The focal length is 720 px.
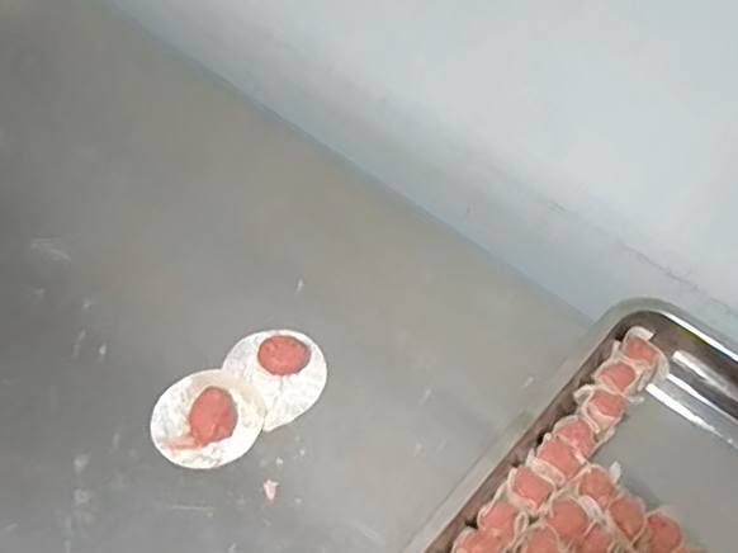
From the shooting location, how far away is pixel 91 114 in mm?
781

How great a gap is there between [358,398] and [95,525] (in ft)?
0.697

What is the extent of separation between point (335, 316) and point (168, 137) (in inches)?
12.69

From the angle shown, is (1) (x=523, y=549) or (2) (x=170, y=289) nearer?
(1) (x=523, y=549)

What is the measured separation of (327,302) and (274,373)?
8.5 cm

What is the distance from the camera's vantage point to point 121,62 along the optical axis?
804 millimetres

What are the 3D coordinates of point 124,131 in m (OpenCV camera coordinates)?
(-0.269, -0.160, 0.791)

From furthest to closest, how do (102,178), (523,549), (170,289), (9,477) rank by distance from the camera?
(102,178), (170,289), (9,477), (523,549)

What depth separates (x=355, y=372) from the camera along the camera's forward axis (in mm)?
587

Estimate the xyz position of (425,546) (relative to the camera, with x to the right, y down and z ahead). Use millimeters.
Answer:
(36, 174, 464)

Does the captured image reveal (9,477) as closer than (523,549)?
No

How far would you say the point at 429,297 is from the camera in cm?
62.6

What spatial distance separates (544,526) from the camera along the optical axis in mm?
485

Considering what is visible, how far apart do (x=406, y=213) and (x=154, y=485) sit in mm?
319

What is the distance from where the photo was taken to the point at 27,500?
524 mm

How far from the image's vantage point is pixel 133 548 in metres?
0.507

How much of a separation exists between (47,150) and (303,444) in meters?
0.441

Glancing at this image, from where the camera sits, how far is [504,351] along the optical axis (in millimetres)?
586

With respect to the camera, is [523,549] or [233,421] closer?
[523,549]

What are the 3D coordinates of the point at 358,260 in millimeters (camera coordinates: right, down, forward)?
(-10, -14, 648)

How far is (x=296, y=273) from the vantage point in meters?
0.640

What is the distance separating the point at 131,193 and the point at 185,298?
0.645 ft

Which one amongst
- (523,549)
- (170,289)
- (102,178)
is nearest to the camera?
(523,549)
